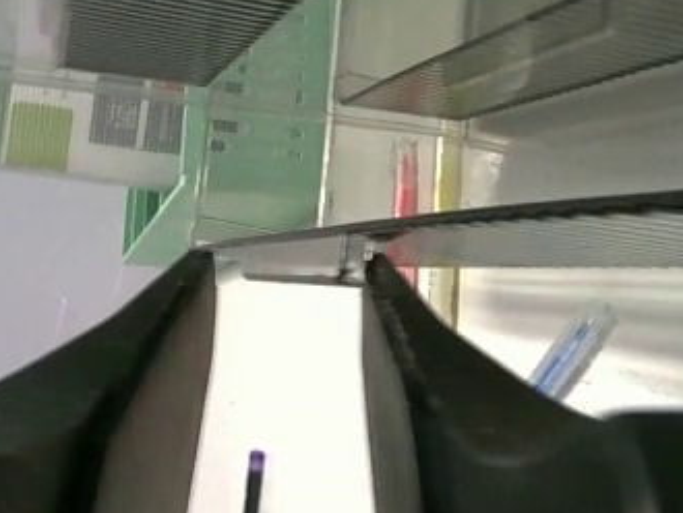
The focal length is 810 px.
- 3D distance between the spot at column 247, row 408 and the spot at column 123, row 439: 54.4 centimeters.
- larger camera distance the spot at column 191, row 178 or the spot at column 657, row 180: The spot at column 191, row 178.
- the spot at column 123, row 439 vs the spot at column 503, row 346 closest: The spot at column 123, row 439.
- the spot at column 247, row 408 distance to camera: 62.1 centimeters.
